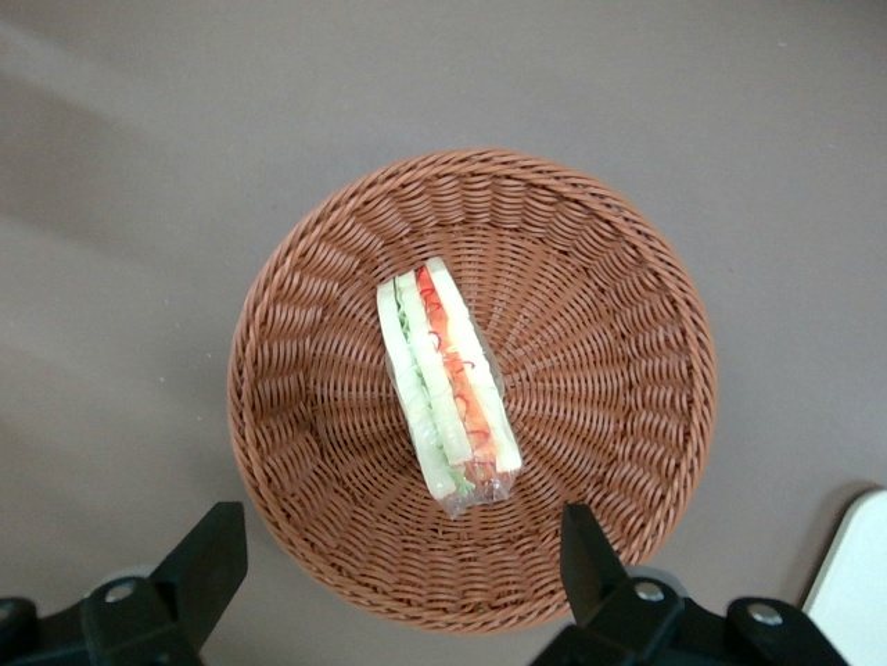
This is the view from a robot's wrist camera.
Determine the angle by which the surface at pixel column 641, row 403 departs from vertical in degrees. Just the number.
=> 29
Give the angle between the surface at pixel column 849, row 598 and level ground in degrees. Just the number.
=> 0
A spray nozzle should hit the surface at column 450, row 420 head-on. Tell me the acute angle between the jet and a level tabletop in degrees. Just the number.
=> 50
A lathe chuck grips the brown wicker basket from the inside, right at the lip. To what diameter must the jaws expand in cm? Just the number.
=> 27.3
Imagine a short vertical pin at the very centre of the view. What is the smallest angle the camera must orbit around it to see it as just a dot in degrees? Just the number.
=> 4
